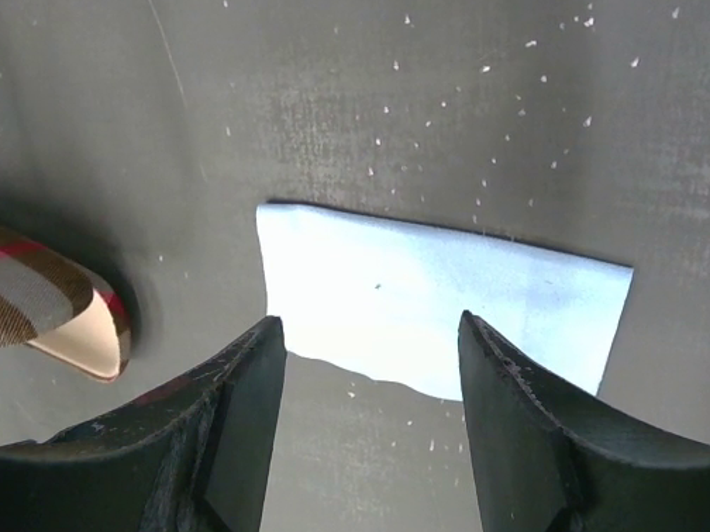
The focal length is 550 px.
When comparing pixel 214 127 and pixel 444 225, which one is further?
pixel 214 127

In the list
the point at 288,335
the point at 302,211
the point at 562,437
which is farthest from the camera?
the point at 288,335

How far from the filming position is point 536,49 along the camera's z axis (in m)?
0.166

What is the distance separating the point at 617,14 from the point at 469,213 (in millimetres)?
77

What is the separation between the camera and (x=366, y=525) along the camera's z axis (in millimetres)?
277

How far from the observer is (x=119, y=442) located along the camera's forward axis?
0.233 feet

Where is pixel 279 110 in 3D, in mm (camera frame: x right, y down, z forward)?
(-29, -60, 213)

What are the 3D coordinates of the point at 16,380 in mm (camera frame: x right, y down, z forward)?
(-219, 74, 369)

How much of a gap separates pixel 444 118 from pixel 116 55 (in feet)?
0.484

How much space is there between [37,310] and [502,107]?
0.202 metres

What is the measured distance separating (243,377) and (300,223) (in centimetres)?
12.8

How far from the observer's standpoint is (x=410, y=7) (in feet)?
0.583

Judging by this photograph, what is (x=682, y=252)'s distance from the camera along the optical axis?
0.169 metres

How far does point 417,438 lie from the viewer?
0.243 m

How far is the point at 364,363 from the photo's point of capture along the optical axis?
239 millimetres

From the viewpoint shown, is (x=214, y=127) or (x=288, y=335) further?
(x=288, y=335)

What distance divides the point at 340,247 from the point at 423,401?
75mm

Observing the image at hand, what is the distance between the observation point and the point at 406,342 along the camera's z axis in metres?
0.225

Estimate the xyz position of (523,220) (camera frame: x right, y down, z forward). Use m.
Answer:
(0.058, -0.016, 0.188)

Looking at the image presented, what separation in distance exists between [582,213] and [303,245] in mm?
109

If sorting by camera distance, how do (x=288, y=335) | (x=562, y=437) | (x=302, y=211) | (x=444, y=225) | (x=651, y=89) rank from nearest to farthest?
(x=562, y=437), (x=651, y=89), (x=444, y=225), (x=302, y=211), (x=288, y=335)

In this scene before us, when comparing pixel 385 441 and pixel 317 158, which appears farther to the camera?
pixel 385 441

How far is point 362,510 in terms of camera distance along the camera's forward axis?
27.4 centimetres
